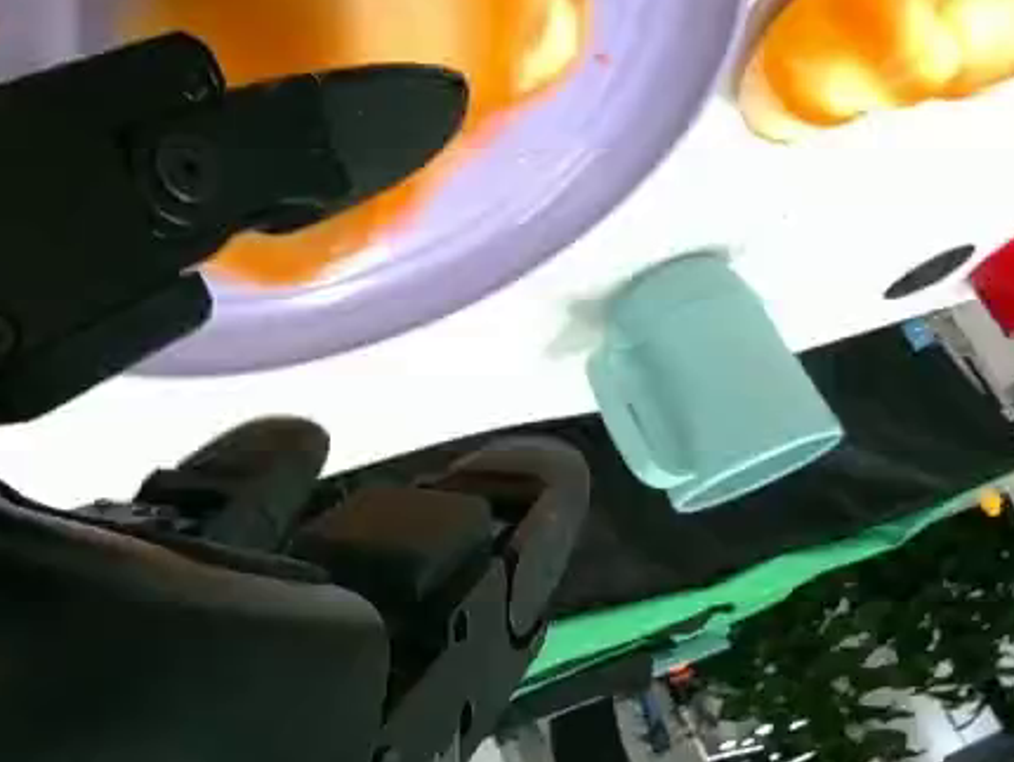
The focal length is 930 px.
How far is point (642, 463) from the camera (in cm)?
38.1
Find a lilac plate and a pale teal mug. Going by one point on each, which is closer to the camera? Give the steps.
Lilac plate: pixel (642, 22), depth ≈ 23.6 cm
Pale teal mug: pixel (713, 390), depth ≈ 38.2 cm
Compare the depths: 23.6 < 38.2
Closer: lilac plate
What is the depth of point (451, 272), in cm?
30.4
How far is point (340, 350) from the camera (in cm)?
30.2
